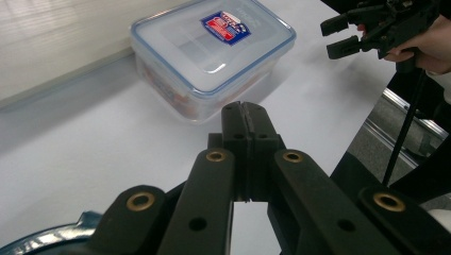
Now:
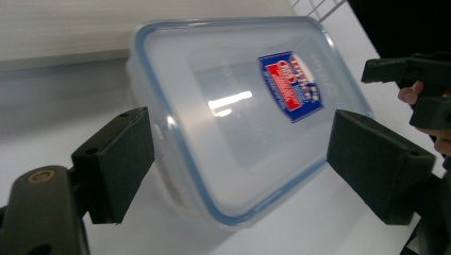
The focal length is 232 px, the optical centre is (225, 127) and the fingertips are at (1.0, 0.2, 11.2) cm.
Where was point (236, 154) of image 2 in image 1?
[202, 67]
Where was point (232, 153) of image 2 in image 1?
[199, 67]
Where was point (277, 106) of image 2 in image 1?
[219, 40]
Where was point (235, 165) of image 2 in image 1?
[203, 72]
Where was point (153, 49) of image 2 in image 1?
[142, 32]
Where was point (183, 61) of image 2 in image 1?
[159, 33]
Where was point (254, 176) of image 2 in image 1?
[215, 75]
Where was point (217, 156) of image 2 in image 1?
[191, 70]
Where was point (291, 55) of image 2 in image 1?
[222, 12]
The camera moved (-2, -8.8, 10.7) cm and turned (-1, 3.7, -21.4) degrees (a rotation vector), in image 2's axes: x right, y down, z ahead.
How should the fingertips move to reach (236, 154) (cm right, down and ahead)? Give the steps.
Same point in image 1: (202, 67)
Lens distortion: small
With the camera's turn undone = (202, 67) rotated by (1, -3.7, 21.4) degrees = (212, 55)
Disparity in y = 55 - 154 = -99 px
Pixels from centre = 55 - 127 = -72 px
Depth = (focal length × move down - pixels from centre × move ahead) / disparity = (232 × (-8.8) - (-72) × 10.7) / (-99) = (-2041.6 - (-770.4)) / (-99) = -1271.2 / (-99) = 12.8 cm
Right of the camera = (x - centre x) × depth / focal length = (236 - 225) × 12.8 / 232 = 0.6 cm
Down from the camera = (y - centre y) × depth / focal length = (154 - 127) × 12.8 / 232 = 1.5 cm
From the fingertips = (right, down, depth) - fingertips = (0.6, 1.5, 12.8) - (1.0, 0.2, 11.2) = (-0.4, 1.3, 1.6) cm
Would the fingertips close on that exact spot? maybe
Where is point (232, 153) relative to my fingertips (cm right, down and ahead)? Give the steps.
Same point in image 1: (199, 67)
Lens distortion: small
With the camera's turn undone = (199, 67) rotated by (1, -3.7, 21.4) degrees = (209, 54)
Disparity in y = 54 - 153 = -99 px
Pixels from centre = 54 - 127 = -73 px
Depth = (focal length × move down - pixels from centre × move ahead) / disparity = (232 × (-8.8) - (-73) × 10.7) / (-99) = (-2041.6 - (-781.1)) / (-99) = -1260.5 / (-99) = 12.7 cm
Right of the camera = (x - centre x) × depth / focal length = (232 - 225) × 12.7 / 232 = 0.4 cm
Down from the camera = (y - centre y) × depth / focal length = (153 - 127) × 12.7 / 232 = 1.4 cm
From the fingertips = (right, down, depth) - fingertips = (0.4, 1.4, 12.7) - (1.0, 0.2, 11.2) = (-0.6, 1.2, 1.5) cm
Would the fingertips close on that exact spot? maybe
